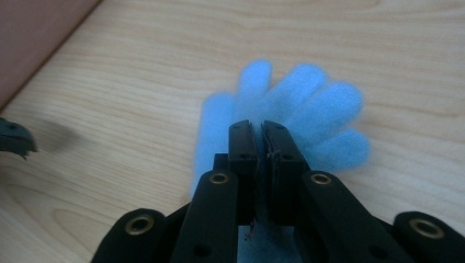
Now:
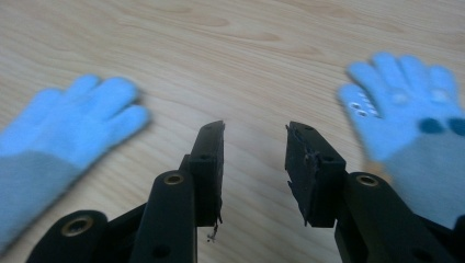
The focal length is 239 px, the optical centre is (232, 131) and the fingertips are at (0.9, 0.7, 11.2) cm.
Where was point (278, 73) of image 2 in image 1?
out of view
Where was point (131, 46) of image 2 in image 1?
[276, 50]
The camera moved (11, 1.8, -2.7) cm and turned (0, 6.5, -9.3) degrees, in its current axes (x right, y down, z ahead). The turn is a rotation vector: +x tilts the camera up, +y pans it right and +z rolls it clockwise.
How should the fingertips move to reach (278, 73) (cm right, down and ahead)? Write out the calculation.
Match in image 1: out of view, so can't triangulate
Estimated depth ≈ 18.9 cm
Right of the camera = (x - centre x) × depth / focal length = (278 - 232) × 18.9 / 239 = 3.6 cm
Down from the camera = (y - centre y) × depth / focal length = (73 - 131) × 18.9 / 239 = -4.6 cm
Offset = (right, down, depth) - fingertips = (3.6, -4.6, 18.9) - (0.9, 0.7, 11.2) = (2.7, -5.3, 7.7) cm
Is that point where the fingertips would close? no
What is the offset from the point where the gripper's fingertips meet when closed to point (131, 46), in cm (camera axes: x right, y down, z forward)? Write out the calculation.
Match in image 1: (276, 50)
Lens distortion: small
Without the rotation = (276, 50) rotated by (0, -6.5, 9.3) degrees = (261, 57)
Shift in x = 261 - 131 = 130 px
Pixels from centre = 261 - 232 = 29 px
Depth = (focal length × move right - pixels from centre × move ahead) / shift = (239 × 11 - 29 × (-2.7)) / 130 = (2629 - (-78.3)) / 130 = 2707.3 / 130 = 20.8 cm
Right of the camera = (x - centre x) × depth / focal length = (131 - 232) × 20.8 / 239 = -8.8 cm
Down from the camera = (y - centre y) × depth / focal length = (46 - 131) × 20.8 / 239 = -7.4 cm
Offset = (right, down, depth) - fingertips = (-8.8, -7.4, 20.8) - (0.9, 0.7, 11.2) = (-9.7, -8.1, 9.6) cm
Is that point where the fingertips would close? no
